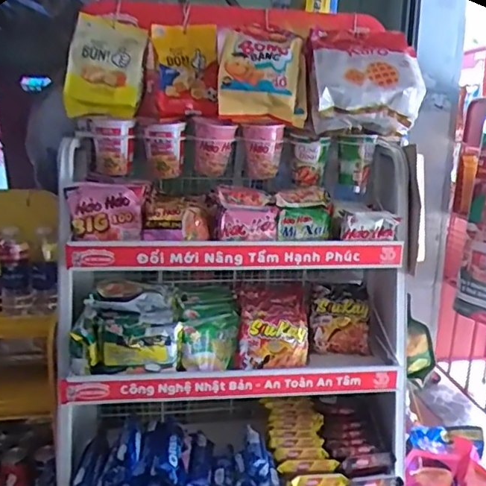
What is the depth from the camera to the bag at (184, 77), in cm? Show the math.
Edges: (182, 25), (182, 117)
Real span across the view ≈ 20.8 cm
Span in pixels = 117 − 25 = 92 px
Focal length ≈ 560 px
Depth = focal length × real span / span in pixels = 560 × 20.8 / 92 = 126.6 cm
